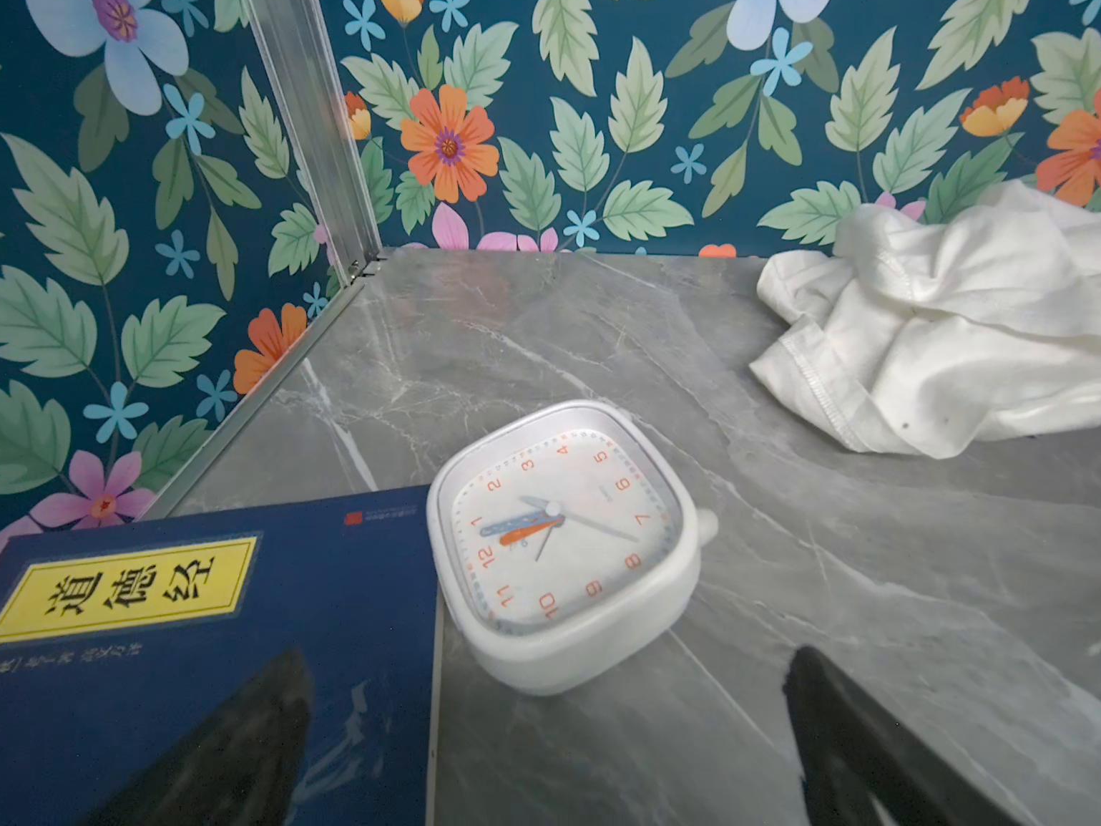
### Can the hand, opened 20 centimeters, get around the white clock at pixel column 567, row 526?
yes

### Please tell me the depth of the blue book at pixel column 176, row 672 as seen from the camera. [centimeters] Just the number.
16.8

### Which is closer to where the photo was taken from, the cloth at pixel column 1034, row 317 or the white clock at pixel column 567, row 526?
white clock

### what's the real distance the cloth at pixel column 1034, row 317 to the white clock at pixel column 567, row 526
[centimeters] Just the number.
24.1

